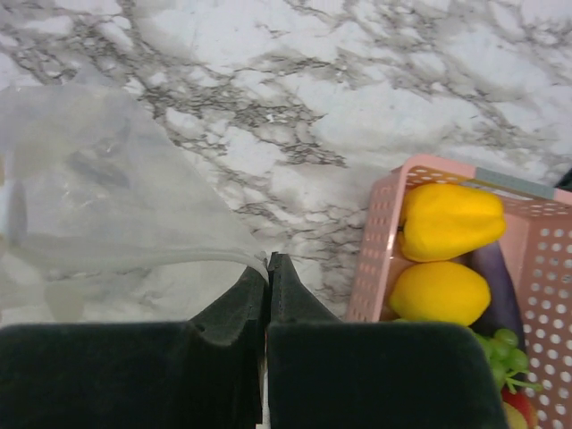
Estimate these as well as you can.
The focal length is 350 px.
Estimate the camera's range to the surface at (30, 338). [meters] Answer: approx. 0.032 m
What's the distance from my viewpoint to the yellow pepper at (451, 219)? [meters] Answer: approx. 0.302 m
Please report the distance between the lens and the surface at (369, 297). [meters] Answer: approx. 0.305 m
